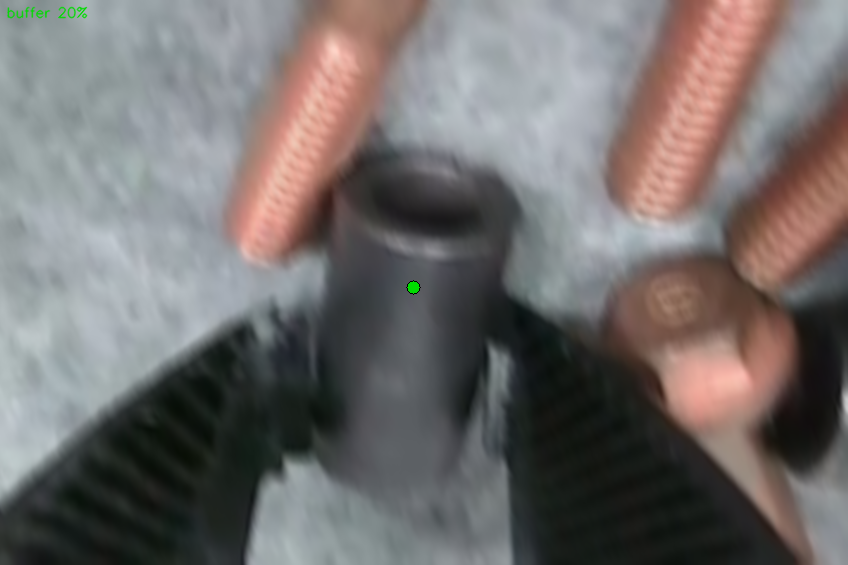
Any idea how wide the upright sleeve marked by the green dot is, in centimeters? 2.0
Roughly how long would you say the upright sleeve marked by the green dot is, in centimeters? 4.1
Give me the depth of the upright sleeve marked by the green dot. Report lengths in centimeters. 11.8
